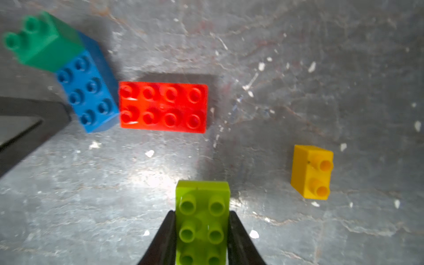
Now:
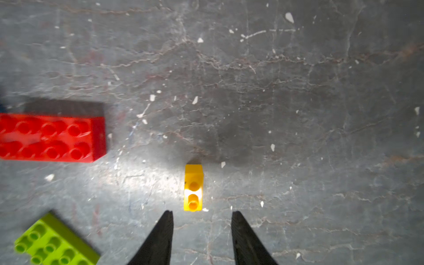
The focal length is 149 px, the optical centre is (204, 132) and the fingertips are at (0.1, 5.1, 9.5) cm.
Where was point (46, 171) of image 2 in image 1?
[147, 147]
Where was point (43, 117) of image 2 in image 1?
[164, 83]
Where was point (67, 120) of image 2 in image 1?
[185, 86]
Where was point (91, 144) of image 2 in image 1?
[205, 113]
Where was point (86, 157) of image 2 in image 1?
[201, 126]
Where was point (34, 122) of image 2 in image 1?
[155, 88]
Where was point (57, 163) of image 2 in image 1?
[162, 137]
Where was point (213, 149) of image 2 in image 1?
[331, 127]
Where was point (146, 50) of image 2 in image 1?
[259, 13]
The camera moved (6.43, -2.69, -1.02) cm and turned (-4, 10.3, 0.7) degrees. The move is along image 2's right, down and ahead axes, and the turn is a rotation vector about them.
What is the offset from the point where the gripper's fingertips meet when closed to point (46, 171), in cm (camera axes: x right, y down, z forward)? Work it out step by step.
Same point in image 1: (147, 147)
Lens distortion: small
Without the rotation = (147, 147) rotated by (4, -10.3, -0.7) degrees = (114, 138)
Parallax in x = 114 − 46 = 68 px
Pixels from centre = 114 − 204 = -90 px
Depth = (focal length × move right − pixels from centre × move ahead) ÷ parallax = (149 × 6.43 − (-90) × (-1.02)) ÷ 68 = (958.07 − 91.8) ÷ 68 = 866.27 ÷ 68 = 12.7 cm
Right of the camera ≈ -13.5 cm
Down from the camera ≈ 3.1 cm
From the fingertips = (right, down, depth) − fingertips = (-13.5, 3.1, 12.7) − (0.1, 5.1, 9.5) = (-13.6, -2.0, 3.2) cm
Is that point where the fingertips would close? no
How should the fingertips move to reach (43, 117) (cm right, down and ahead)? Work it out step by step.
Same point in image 1: (164, 83)
Lens distortion: small
Without the rotation = (164, 83) rotated by (4, -10.3, -0.7) degrees = (131, 68)
Parallax in x = 131 − 43 = 88 px
Pixels from centre = 131 − 204 = -73 px
Depth = (focal length × move right − pixels from centre × move ahead) ÷ parallax = (149 × 6.43 − (-73) × (-1.02)) ÷ 88 = (958.07 − 74.46) ÷ 88 = 883.61 ÷ 88 = 10.0 cm
Right of the camera = (x − centre x) × depth ÷ focal length = (43 − 204) × 10.0 ÷ 149 = -10.8 cm
Down from the camera = (y − centre y) × depth ÷ focal length = (117 − 132) × 10.0 ÷ 149 = -1.0 cm
From the fingertips = (right, down, depth) − fingertips = (-10.8, -1.0, 10.0) − (0.1, 5.1, 9.5) = (-10.9, -6.1, 0.5) cm
Is that point where the fingertips would close? no
